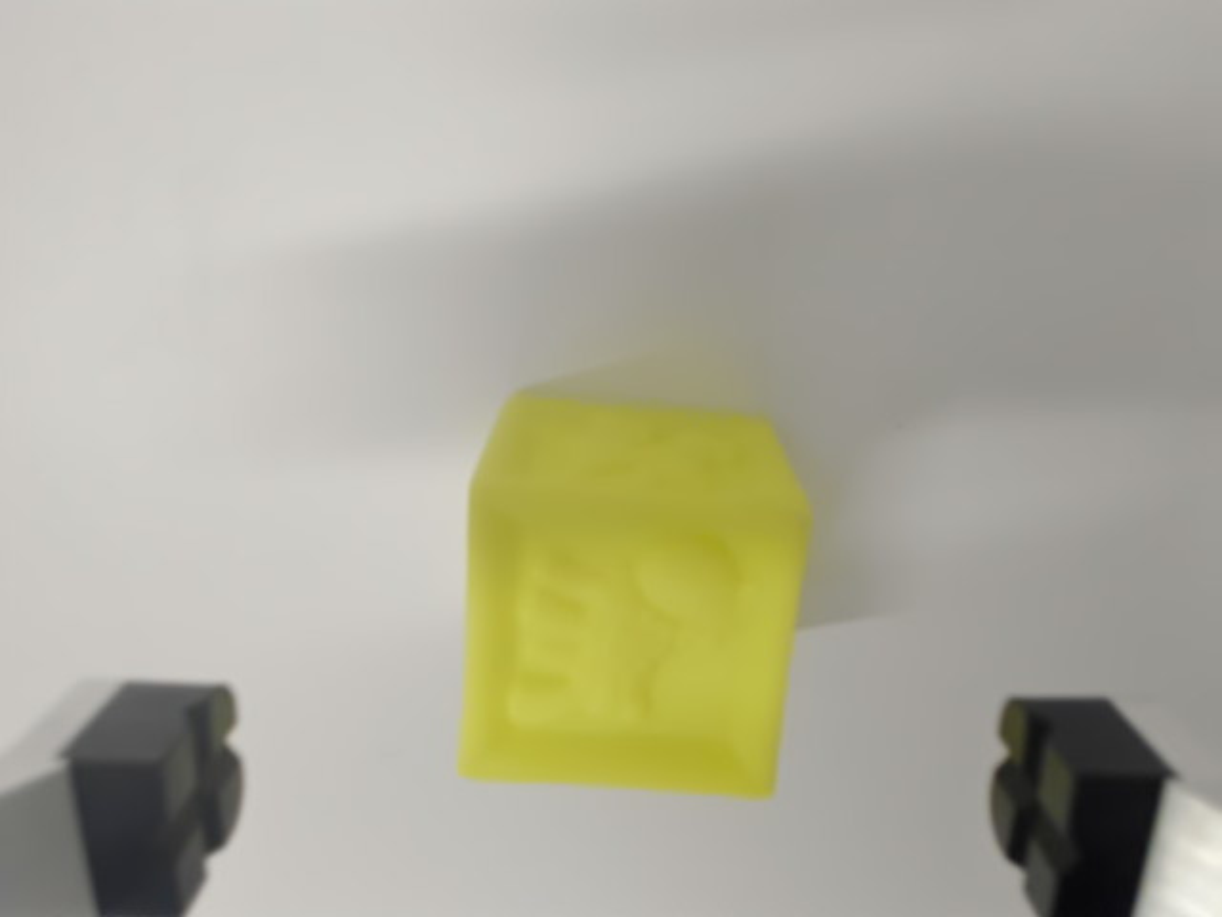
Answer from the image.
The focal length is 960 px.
(1) More than 30 mm wide: is that true of the yellow cube at (638,533)?
(1) Yes
(2) No
Solution: 1
